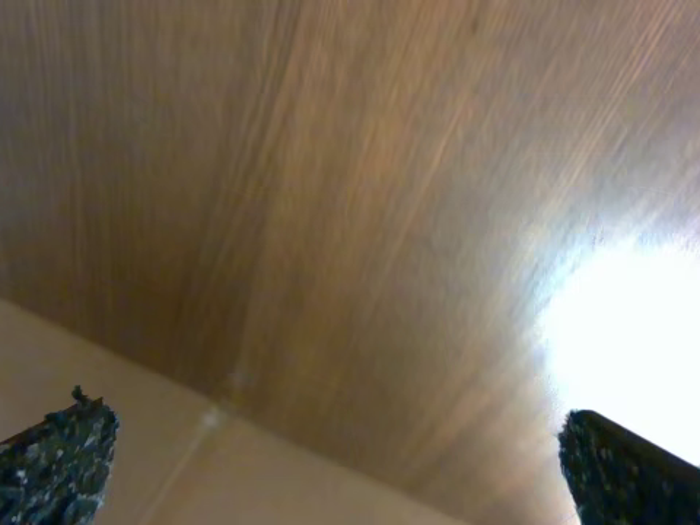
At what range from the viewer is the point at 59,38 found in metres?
0.334

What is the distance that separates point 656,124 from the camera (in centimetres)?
24.9

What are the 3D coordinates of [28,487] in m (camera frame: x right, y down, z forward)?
(-0.047, 0.033, 0.069)

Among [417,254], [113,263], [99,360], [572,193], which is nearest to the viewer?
[572,193]

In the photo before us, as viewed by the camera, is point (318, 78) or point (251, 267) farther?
point (251, 267)

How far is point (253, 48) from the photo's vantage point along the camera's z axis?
0.295m

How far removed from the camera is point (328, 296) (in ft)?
1.273

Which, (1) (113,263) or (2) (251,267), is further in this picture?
(1) (113,263)

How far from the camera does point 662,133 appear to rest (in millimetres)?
250

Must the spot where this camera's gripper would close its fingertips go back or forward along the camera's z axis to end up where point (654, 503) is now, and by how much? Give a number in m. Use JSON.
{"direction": "back", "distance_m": 0.024}

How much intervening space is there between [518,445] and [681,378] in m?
0.145

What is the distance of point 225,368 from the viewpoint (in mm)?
487

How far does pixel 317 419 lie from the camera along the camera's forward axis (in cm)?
48.6

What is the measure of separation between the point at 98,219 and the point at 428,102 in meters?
0.314

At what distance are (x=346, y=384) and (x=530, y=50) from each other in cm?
31.2

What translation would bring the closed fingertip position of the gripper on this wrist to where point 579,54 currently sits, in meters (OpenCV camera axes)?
(0.120, -0.141, 0.148)

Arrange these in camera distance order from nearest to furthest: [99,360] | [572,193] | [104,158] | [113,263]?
1. [572,193]
2. [104,158]
3. [113,263]
4. [99,360]

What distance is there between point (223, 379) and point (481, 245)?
12.41 inches

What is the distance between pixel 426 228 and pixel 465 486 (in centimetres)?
29.2

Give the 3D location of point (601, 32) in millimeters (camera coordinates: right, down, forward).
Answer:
(126, -115, 235)

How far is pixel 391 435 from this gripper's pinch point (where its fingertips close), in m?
0.392

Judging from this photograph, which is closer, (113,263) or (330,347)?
(330,347)

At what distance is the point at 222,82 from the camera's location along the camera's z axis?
0.313 m

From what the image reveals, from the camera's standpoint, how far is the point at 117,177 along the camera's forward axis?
0.390 m

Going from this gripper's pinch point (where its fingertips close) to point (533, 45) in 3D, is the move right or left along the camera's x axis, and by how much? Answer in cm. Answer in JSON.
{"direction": "right", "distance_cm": 9.7}

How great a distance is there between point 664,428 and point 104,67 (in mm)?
491

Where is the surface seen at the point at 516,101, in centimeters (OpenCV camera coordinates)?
(9.3, -9.0, 26.4)
